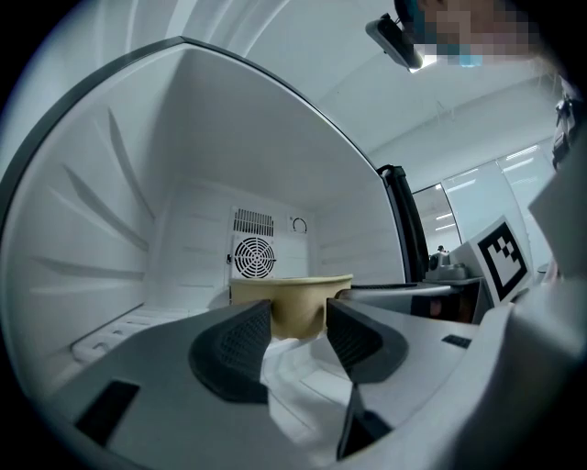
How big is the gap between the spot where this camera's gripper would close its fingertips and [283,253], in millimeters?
204

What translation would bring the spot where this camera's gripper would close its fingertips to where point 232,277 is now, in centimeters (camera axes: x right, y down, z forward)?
(-12.0, 2.4, 11.6)

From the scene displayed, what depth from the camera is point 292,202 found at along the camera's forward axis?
338mm

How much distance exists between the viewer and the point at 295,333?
8.8cm

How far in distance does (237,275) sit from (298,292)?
17.8 centimetres

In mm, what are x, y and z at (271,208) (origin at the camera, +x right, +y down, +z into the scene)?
(-58, -59, 317)

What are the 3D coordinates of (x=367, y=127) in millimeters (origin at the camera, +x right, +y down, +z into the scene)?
(1241, -1856, 1885)

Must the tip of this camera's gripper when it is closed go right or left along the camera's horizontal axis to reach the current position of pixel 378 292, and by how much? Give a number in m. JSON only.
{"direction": "right", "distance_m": 0.057}

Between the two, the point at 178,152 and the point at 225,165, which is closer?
the point at 178,152

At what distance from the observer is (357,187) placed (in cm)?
28.3

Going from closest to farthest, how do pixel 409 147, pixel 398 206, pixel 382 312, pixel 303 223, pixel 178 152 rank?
pixel 382 312, pixel 178 152, pixel 398 206, pixel 303 223, pixel 409 147

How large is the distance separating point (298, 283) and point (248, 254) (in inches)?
7.30

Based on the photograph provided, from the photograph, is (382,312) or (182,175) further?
(182,175)

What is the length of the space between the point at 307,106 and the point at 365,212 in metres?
0.228

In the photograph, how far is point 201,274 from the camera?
197 millimetres

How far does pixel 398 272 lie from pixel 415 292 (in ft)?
0.560

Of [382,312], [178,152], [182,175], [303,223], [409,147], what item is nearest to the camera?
[382,312]

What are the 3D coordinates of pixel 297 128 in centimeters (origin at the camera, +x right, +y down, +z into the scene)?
(0.3, -14.0, 15.6)

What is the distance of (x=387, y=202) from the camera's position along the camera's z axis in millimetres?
247

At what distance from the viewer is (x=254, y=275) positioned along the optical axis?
252 mm

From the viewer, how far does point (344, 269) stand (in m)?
0.296

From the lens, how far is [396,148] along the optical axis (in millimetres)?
2076

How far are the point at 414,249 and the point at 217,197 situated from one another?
38.5cm

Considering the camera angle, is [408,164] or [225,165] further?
[408,164]

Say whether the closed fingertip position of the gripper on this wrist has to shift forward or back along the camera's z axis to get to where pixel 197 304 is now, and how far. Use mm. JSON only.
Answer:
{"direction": "forward", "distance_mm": 72}

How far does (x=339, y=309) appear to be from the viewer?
75 mm

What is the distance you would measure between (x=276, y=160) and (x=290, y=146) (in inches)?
1.36
